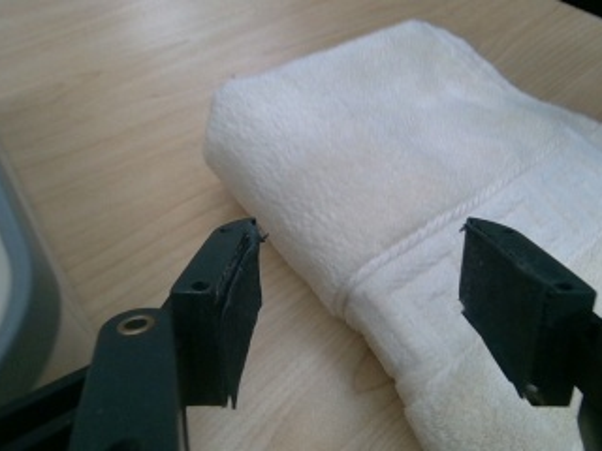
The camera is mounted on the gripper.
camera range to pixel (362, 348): 0.18 m
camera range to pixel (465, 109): 0.21 m
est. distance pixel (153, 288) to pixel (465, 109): 0.18 m
